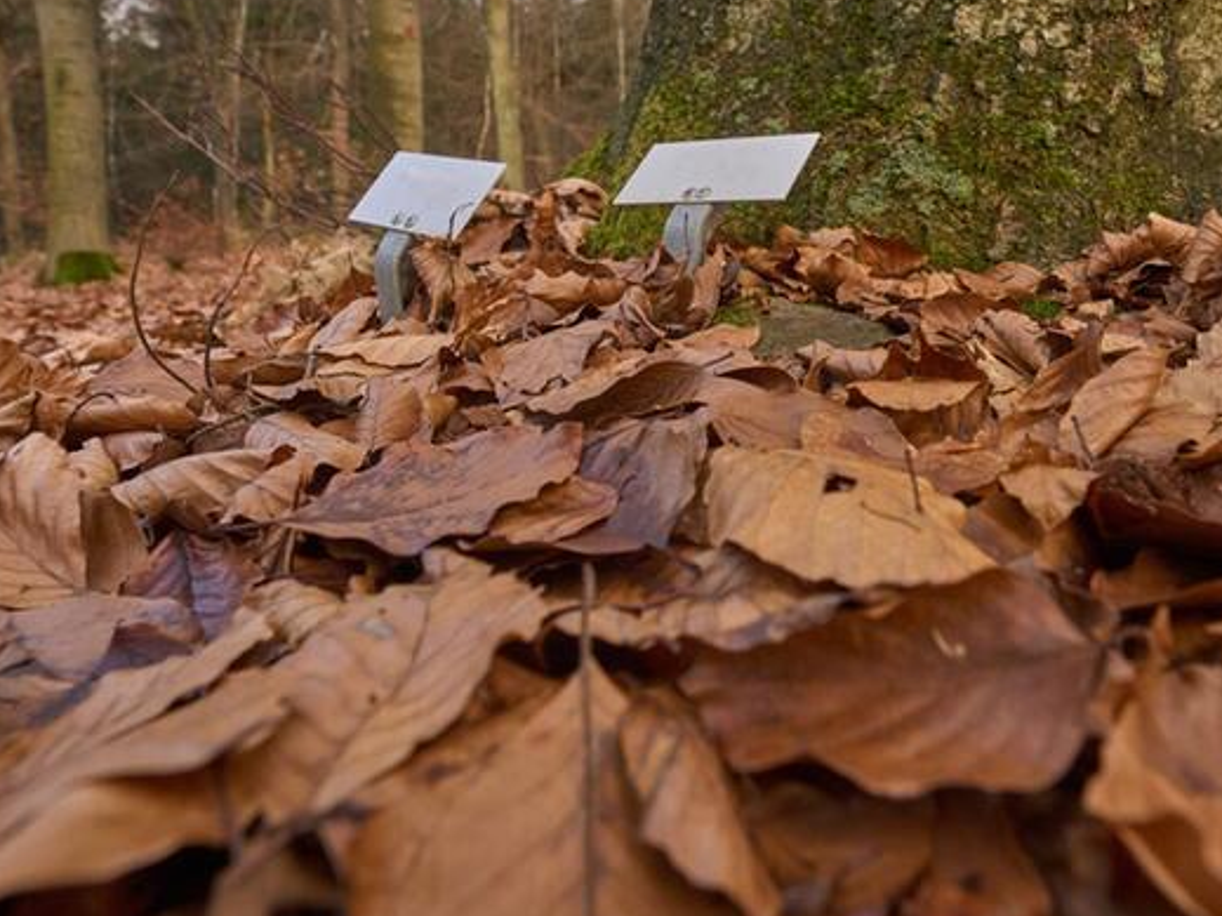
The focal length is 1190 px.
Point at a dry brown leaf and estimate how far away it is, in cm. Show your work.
Pixel: (382, 686)
Edges: (248, 804), (507, 573)
Apparent size = √((507 - 248)² + (804 - 573)²) = 347 px
Actual size ≈ 6.6 cm
Distance from the camera = focal length · actual size / apparent size = 1190 · 6.6 / 347 = 22.6 cm
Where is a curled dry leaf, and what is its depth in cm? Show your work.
Pixel: (914, 693)
Edges: (702, 707), (1093, 674)
Apparent size = √((1093 - 702)² + (707 - 674)²) = 392 px
Actual size ≈ 7.2 cm
Distance from the camera = focal length · actual size / apparent size = 1190 · 7.2 / 392 = 21.9 cm
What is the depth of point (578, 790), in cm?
20.6
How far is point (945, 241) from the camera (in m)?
0.540
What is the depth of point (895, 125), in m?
0.548
